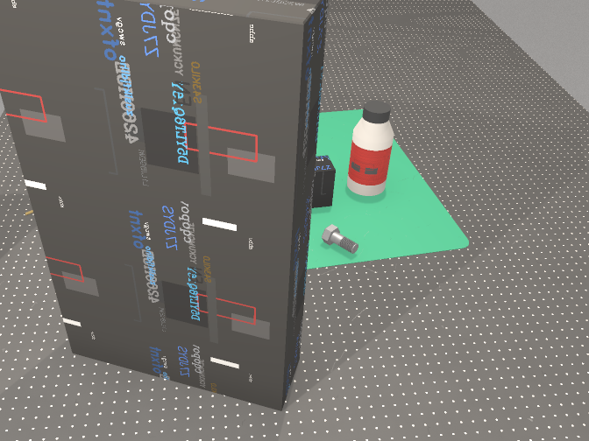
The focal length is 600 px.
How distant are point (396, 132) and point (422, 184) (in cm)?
12.7

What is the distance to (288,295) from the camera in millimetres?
399

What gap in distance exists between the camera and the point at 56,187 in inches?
15.63

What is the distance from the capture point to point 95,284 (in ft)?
1.47

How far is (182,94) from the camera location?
0.33 meters

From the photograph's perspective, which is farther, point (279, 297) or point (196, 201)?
point (279, 297)

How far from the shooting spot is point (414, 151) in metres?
0.80

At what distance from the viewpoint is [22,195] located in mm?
686

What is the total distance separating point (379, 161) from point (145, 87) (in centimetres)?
39.9

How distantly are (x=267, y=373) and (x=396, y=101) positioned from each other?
22.63 inches

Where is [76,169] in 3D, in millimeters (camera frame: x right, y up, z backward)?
(-139, 33, -382)

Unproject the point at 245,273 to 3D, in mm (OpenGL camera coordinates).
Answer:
(-32, -35, -396)

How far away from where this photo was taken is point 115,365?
505 millimetres

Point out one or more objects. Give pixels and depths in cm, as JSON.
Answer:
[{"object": "bottle", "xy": [371, 150], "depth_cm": 67.8}, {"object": "bolt", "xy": [338, 239], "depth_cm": 62.9}]

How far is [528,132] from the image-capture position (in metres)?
0.86

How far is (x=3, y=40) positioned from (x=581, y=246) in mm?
590
